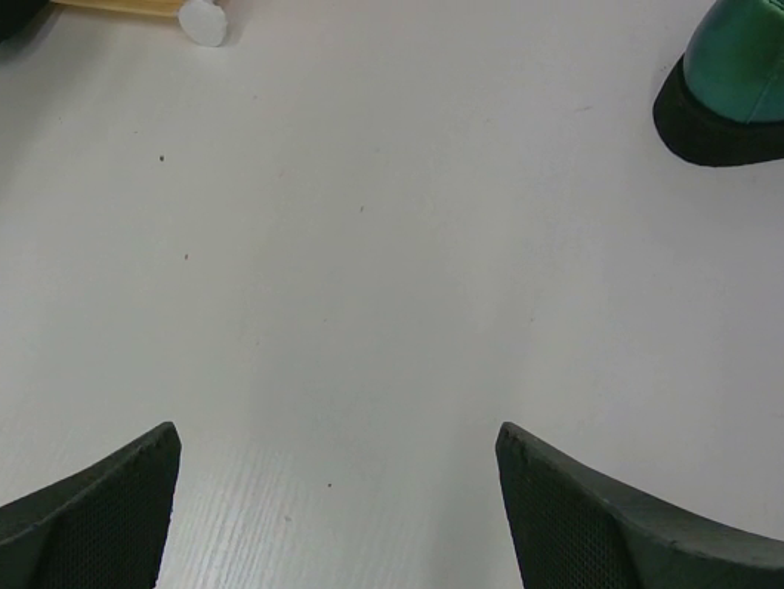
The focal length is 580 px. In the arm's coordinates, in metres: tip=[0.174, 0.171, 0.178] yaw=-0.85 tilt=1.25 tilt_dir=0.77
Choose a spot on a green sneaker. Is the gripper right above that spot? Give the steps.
Green sneaker: at (737, 102)
Going straight down, the gripper lands at: (384, 513)
Offset right in the image ≈ 0.204 m
Offset up in the image ≈ 0.209 m
Image right, in the arm's axes = (cos(yaw), sin(yaw)) = (cos(-0.85), sin(-0.85)) = (0.660, -0.751)
Image up, in the arm's axes = (-sin(yaw), cos(yaw)) = (0.751, 0.660)
Move = offset right * image right + offset up * image up = 0.204 * (0.660, -0.751) + 0.209 * (0.751, 0.660) = (0.292, -0.015) m
Target = tip + move = (0.174, 0.171) + (0.292, -0.015) = (0.466, 0.156) m
Length of the move = sqrt(0.292^2 + (-0.015)^2) = 0.292 m
Lined up (within 0.02 m)? 0.292 >= 0.02, so no
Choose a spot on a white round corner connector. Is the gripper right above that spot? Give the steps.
White round corner connector: at (204, 22)
Going straight down, the gripper lands at: (384, 513)
Offset right in the image ≈ -0.122 m
Offset up in the image ≈ 0.358 m
Image right, in the arm's axes = (cos(yaw), sin(yaw)) = (cos(-0.85), sin(-0.85)) = (0.660, -0.751)
Image up, in the arm's axes = (-sin(yaw), cos(yaw)) = (0.751, 0.660)
Move = offset right * image right + offset up * image up = -0.122 * (0.660, -0.751) + 0.358 * (0.751, 0.660) = (0.188, 0.328) m
Target = tip + move = (0.174, 0.171) + (0.188, 0.328) = (0.362, 0.499) m
Length of the move = sqrt(0.188^2 + 0.328^2) = 0.378 m
Lined up (within 0.02 m)? 0.378 >= 0.02, so no
